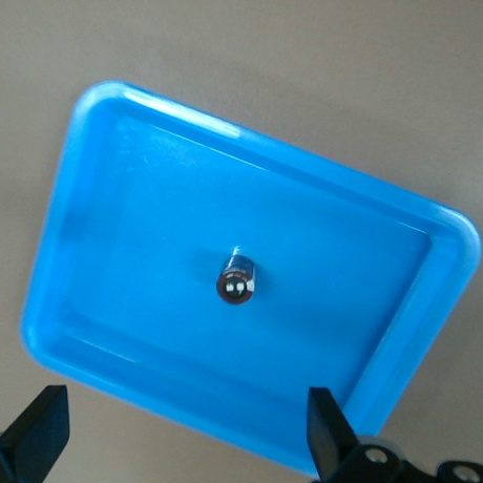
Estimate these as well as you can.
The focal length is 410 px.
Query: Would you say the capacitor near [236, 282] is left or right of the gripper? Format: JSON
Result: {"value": "right"}
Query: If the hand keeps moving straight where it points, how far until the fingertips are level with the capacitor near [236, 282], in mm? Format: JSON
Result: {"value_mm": 156}
